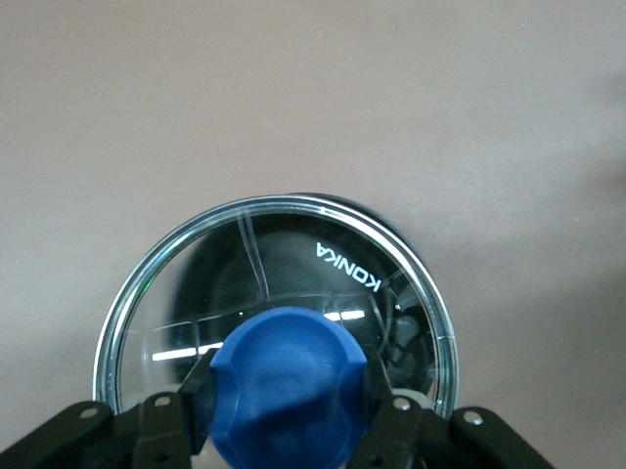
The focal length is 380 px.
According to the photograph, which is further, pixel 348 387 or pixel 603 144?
pixel 603 144

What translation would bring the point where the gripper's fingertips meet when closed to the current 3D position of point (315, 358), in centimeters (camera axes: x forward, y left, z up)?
(-2.2, -1.0, 1.7)

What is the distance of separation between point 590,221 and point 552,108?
4.25 inches

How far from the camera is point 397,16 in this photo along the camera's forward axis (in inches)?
13.44

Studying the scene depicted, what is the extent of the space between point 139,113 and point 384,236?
0.249 meters

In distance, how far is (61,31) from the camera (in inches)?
12.59

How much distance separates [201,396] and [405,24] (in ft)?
1.142

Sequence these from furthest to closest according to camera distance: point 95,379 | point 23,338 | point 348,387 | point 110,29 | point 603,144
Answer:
point 603,144 → point 110,29 → point 23,338 → point 95,379 → point 348,387

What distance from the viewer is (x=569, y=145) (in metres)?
0.343

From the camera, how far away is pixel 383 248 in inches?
7.31

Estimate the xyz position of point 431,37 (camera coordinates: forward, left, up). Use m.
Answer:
(0.342, -0.105, 0.183)

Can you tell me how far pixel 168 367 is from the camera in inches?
7.67

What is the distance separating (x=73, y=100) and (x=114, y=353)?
0.242 meters

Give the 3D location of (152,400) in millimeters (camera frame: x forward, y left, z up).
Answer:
(114, 50, -49)

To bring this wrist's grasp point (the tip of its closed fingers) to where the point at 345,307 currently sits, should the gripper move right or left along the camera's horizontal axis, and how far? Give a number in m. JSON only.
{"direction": "right", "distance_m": 0.025}

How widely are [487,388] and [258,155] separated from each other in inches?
10.91

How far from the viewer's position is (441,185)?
0.331 meters

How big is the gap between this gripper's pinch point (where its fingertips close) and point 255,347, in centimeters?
3.2

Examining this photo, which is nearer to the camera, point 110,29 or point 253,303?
point 253,303

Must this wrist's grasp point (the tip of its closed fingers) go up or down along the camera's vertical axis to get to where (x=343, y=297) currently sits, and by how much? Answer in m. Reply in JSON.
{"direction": "up", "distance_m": 0.033}

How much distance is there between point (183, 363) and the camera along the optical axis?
194mm

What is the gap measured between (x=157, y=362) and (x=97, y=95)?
0.803ft

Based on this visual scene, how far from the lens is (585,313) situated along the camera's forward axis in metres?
0.331

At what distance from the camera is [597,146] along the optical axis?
344mm

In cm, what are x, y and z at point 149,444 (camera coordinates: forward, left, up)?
(8.8, 3.9, -4.8)

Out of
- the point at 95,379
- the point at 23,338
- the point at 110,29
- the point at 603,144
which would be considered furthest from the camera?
the point at 603,144
